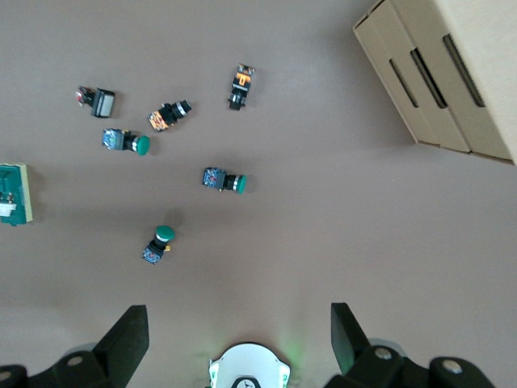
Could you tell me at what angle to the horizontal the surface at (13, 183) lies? 69 deg
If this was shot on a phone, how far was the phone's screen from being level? 15 deg
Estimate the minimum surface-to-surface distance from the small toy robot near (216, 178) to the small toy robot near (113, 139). 0.114 meters
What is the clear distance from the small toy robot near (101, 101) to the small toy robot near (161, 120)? 0.073 meters
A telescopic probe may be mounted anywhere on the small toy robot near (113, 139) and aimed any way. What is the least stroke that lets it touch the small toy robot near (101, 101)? 0.021 meters
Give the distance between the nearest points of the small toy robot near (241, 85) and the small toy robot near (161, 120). 0.071 meters
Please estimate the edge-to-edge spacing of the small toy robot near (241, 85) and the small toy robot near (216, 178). 0.112 meters
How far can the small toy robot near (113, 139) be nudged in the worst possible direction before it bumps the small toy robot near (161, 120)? 0.022 meters
